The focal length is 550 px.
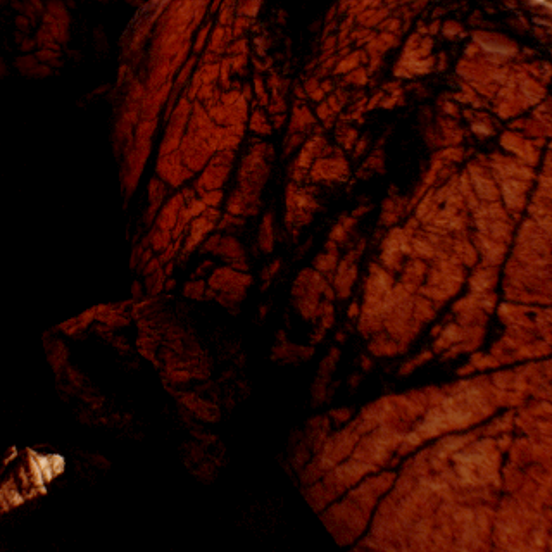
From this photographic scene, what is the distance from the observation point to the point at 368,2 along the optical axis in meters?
12.2

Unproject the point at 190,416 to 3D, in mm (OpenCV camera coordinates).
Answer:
(-1911, 2905, 12570)

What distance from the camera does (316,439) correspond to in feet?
44.8

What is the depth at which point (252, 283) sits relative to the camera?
13.3 m

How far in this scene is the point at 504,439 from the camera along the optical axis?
11917 mm

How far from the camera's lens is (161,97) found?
624 inches

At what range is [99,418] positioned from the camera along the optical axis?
12.2 m

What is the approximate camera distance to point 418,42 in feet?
36.8

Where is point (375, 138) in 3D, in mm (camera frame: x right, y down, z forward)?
(2070, -2958, 11642)

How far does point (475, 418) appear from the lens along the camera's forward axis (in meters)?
12.2

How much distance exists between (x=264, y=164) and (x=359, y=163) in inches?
88.5

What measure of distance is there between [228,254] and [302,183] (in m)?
2.62

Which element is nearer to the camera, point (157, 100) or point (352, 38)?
point (352, 38)

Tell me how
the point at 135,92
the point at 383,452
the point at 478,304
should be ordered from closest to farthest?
1. the point at 478,304
2. the point at 383,452
3. the point at 135,92

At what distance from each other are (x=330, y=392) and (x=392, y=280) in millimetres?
3140

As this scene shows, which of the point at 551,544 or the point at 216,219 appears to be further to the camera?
the point at 216,219

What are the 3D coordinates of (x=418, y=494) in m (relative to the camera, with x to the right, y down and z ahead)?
(2.76, 4.20, 12.60)

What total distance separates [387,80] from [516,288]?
491 centimetres

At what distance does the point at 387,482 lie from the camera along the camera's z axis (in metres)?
12.9

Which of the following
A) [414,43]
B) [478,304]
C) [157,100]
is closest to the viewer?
[414,43]

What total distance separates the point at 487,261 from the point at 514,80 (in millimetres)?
3634

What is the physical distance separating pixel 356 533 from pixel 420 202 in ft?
23.2

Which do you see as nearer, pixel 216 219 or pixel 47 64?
pixel 216 219
